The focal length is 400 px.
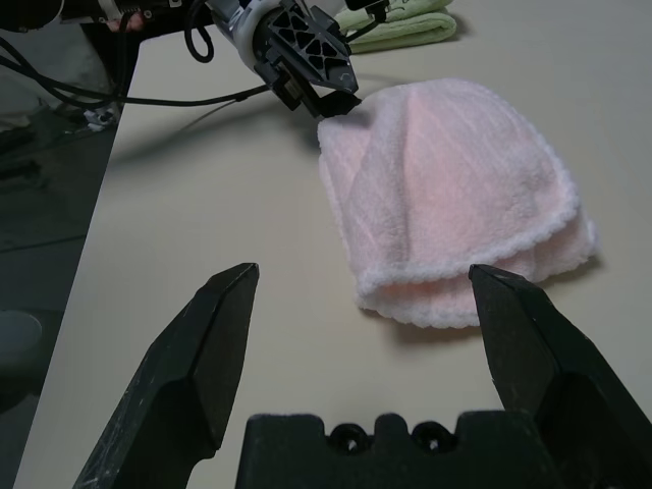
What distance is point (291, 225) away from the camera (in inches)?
10.20

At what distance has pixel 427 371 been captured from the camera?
17.9 centimetres

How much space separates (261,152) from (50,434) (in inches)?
9.10

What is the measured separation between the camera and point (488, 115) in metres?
0.244

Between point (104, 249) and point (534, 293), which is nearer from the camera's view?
point (534, 293)

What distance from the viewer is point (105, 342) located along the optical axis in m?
0.210

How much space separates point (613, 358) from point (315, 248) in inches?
6.11

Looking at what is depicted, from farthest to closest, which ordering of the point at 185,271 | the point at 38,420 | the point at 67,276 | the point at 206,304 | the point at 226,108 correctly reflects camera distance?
the point at 67,276, the point at 226,108, the point at 185,271, the point at 38,420, the point at 206,304

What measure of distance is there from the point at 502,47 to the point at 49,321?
0.566m

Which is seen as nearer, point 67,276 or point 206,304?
point 206,304

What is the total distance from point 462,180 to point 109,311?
20.9 cm

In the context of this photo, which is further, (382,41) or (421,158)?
(382,41)

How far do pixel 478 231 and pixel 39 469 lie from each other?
0.227 meters

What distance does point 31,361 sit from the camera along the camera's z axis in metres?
0.413

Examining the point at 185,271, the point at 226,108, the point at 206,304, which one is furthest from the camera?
the point at 226,108

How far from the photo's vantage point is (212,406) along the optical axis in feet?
0.286

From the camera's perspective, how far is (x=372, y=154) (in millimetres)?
240

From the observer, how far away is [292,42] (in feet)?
0.950

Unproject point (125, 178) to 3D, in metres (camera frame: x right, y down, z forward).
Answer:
(-0.158, -0.054, 0.324)

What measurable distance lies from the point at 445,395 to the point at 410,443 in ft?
0.398

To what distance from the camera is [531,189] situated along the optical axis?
8.43 inches

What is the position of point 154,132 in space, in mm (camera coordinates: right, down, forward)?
(-156, -106, 376)

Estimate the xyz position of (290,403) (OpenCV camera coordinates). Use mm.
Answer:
(-13, 69, 175)
